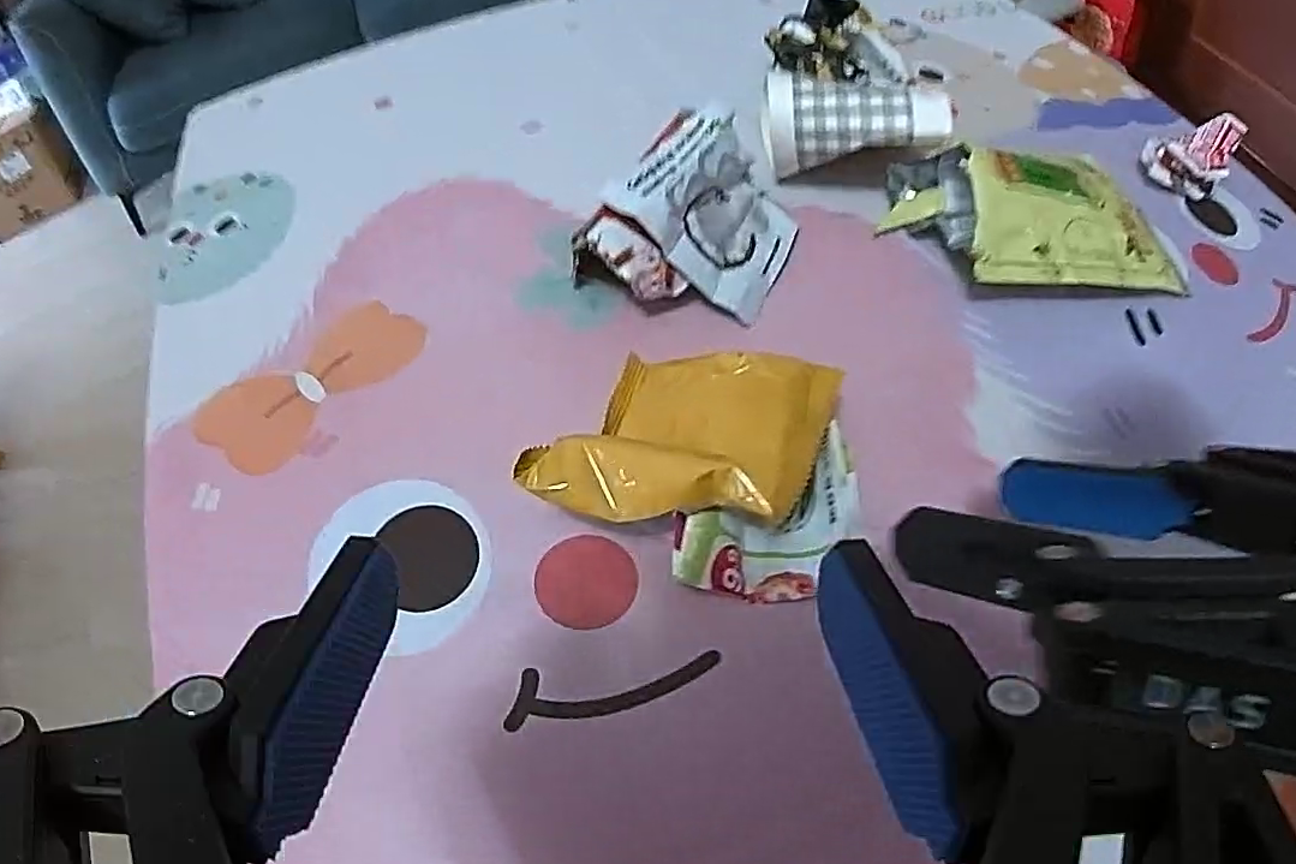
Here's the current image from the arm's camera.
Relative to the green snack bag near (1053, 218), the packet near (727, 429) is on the left in the image.
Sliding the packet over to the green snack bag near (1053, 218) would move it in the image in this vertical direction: up.
